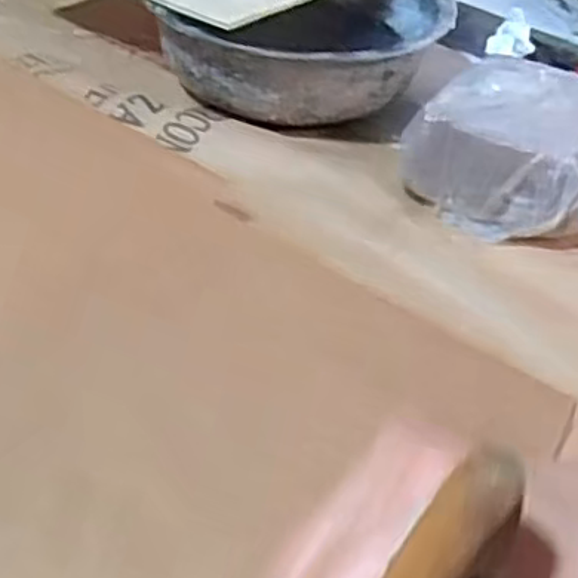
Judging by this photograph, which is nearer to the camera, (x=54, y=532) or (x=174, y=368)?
(x=54, y=532)

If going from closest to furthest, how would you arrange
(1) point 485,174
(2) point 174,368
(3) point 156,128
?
(2) point 174,368 < (1) point 485,174 < (3) point 156,128

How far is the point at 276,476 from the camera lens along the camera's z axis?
1.222 ft

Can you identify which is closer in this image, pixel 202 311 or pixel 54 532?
pixel 54 532

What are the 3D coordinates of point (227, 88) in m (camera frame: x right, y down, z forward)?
(-0.041, -0.133, 0.563)

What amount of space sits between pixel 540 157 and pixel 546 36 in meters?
0.327

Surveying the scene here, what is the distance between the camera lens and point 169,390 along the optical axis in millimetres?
393

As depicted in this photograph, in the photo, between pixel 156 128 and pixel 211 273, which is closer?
pixel 211 273

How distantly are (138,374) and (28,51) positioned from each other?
350 mm

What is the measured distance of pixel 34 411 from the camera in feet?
1.217

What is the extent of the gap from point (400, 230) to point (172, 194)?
0.443 ft

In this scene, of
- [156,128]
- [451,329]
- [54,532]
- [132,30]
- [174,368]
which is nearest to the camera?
[54,532]

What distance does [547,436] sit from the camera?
406 mm

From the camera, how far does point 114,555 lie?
0.334 metres

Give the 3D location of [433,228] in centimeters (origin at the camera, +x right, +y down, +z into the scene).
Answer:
(8.6, -3.6, 51.3)

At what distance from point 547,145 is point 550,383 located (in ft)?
0.467

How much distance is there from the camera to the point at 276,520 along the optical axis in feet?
1.166

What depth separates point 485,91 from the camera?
0.533 m

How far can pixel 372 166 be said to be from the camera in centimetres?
54.6

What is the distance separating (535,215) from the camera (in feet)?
1.615

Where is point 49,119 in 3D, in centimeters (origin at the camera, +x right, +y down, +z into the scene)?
(-13.5, -9.6, 48.5)

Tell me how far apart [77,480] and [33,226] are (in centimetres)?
14.3

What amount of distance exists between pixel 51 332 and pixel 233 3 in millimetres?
273
